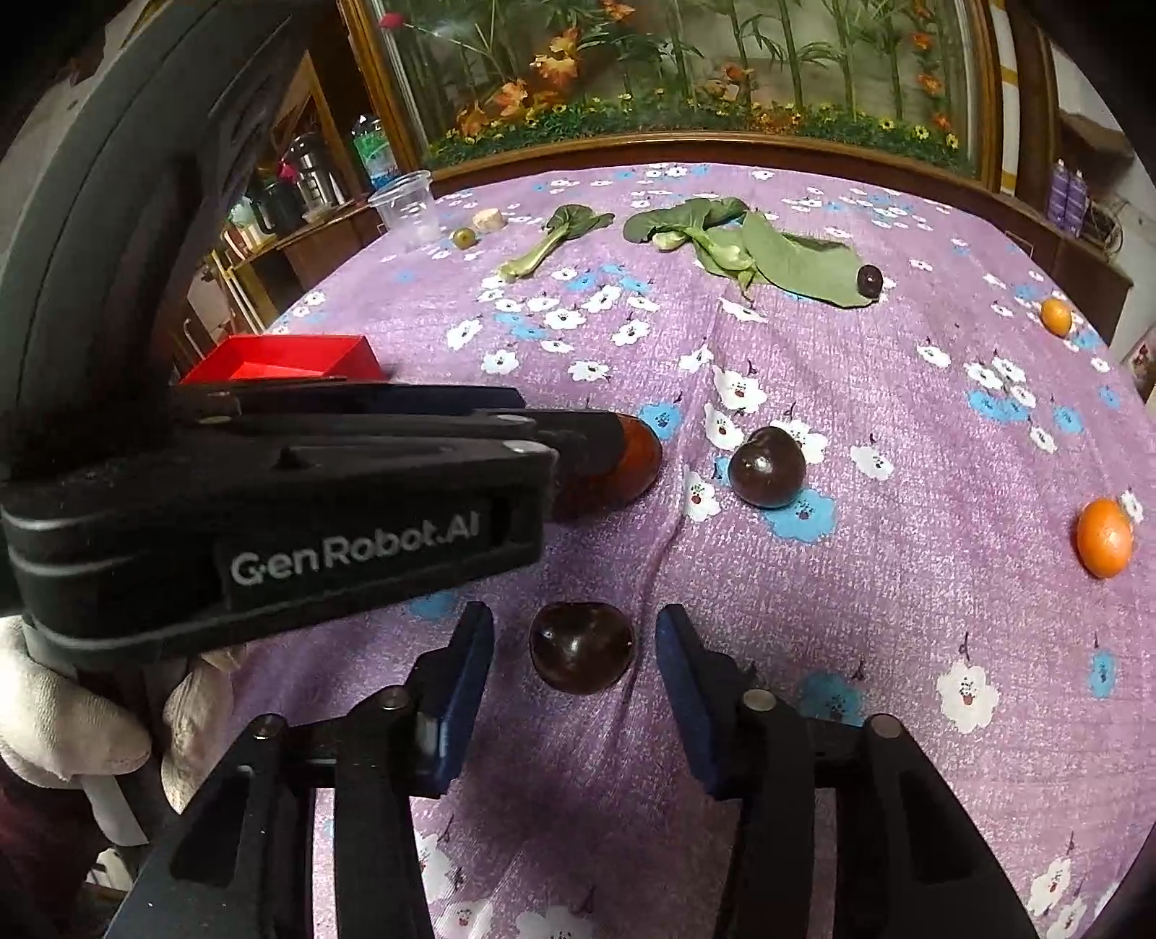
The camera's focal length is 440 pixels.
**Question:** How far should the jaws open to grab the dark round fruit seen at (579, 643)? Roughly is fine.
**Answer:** The estimated width of the dark round fruit seen at (579, 643) is 3cm.

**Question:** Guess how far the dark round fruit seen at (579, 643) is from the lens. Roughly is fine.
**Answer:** The camera depth at the dark round fruit seen at (579, 643) is 11cm.

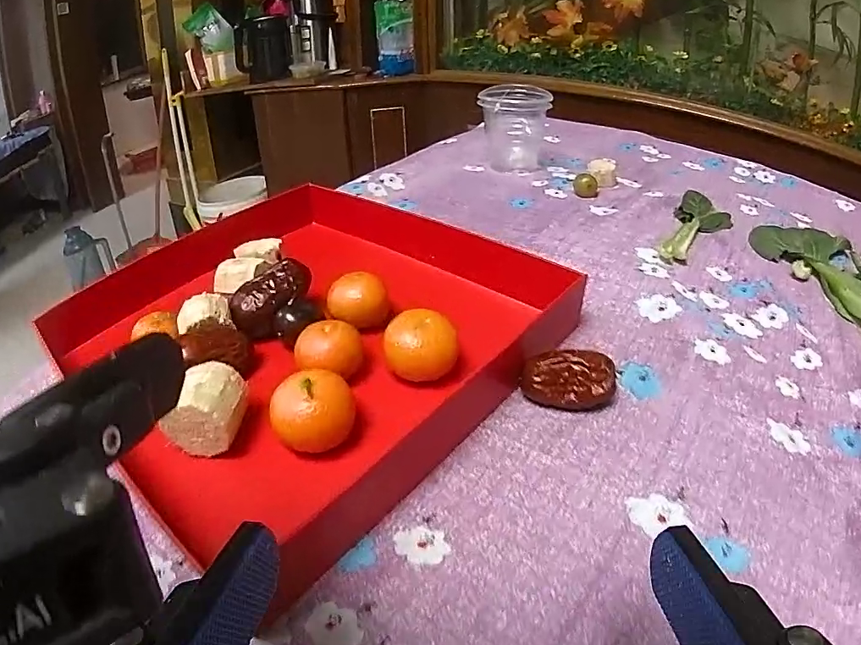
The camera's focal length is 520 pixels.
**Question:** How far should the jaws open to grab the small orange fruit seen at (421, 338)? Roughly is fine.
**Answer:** The estimated width of the small orange fruit seen at (421, 338) is 3cm.

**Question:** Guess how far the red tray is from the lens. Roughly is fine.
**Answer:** The camera depth at the red tray is 31cm.

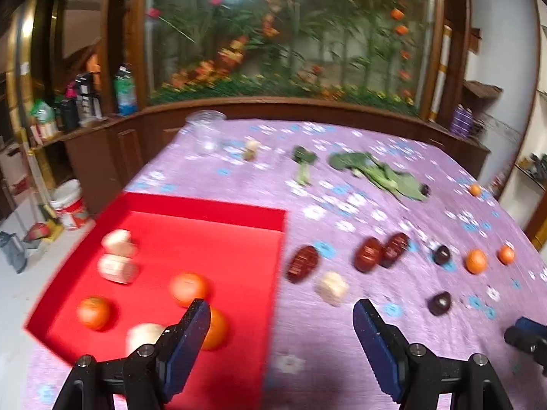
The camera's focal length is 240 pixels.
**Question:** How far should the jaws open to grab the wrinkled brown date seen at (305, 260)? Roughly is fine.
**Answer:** The estimated width of the wrinkled brown date seen at (305, 260) is 2cm.

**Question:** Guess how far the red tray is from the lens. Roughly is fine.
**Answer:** The camera depth at the red tray is 27cm.

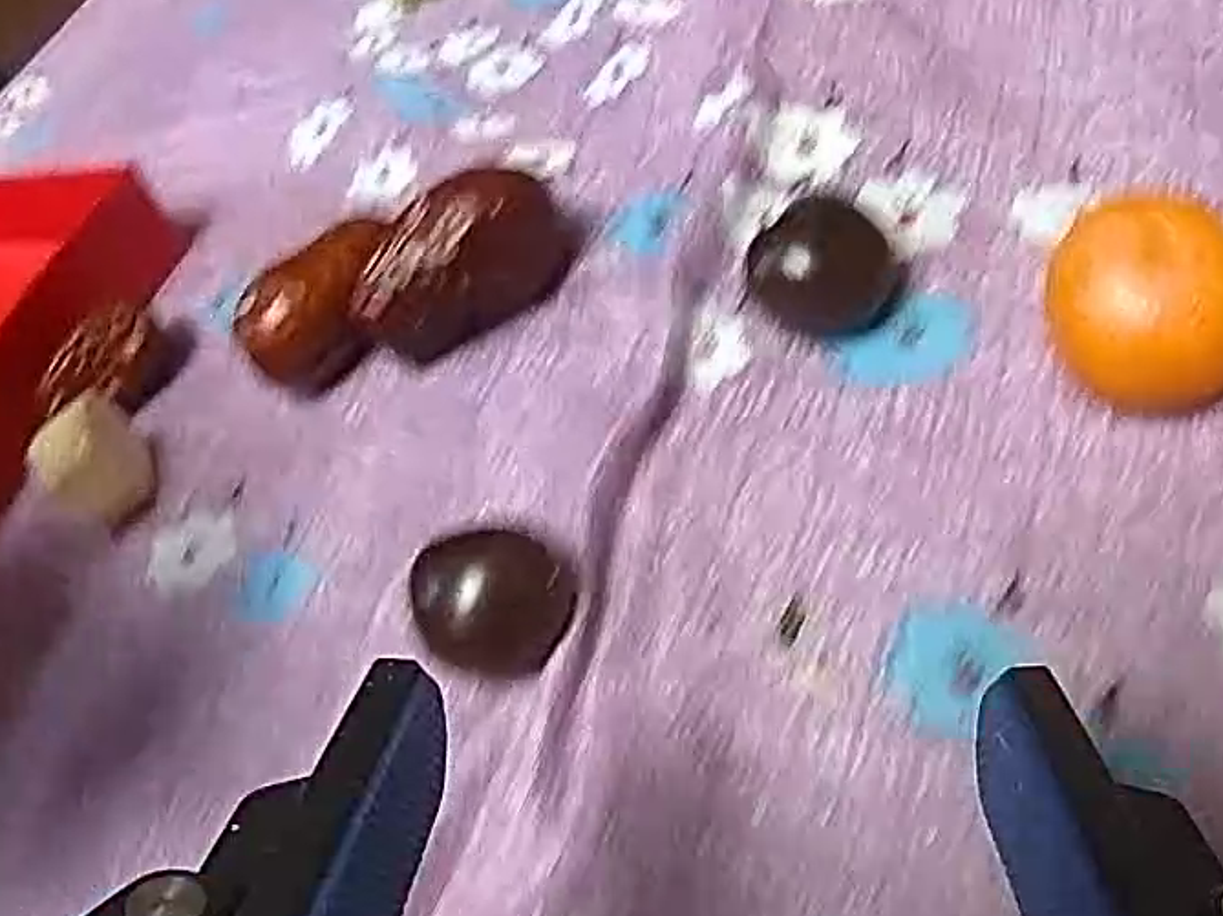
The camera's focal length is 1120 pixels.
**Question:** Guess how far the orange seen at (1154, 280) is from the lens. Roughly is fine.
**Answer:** The camera depth at the orange seen at (1154, 280) is 16cm.

